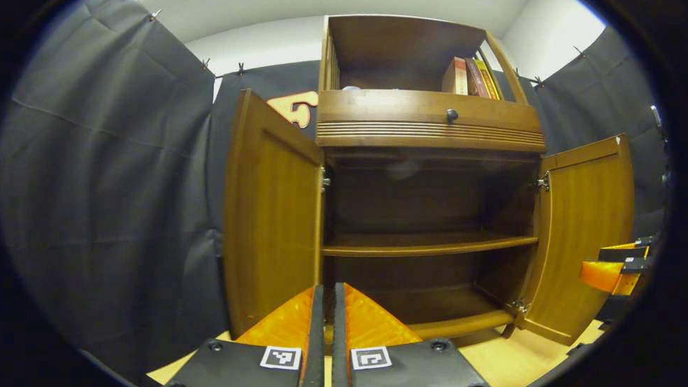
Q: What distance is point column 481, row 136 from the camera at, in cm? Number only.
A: 41.8
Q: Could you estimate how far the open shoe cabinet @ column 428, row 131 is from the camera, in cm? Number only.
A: 42.9
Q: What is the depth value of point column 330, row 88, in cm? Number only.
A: 58.0
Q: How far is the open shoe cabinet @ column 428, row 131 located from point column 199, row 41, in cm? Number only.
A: 293.3
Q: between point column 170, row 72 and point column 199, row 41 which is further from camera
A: point column 199, row 41
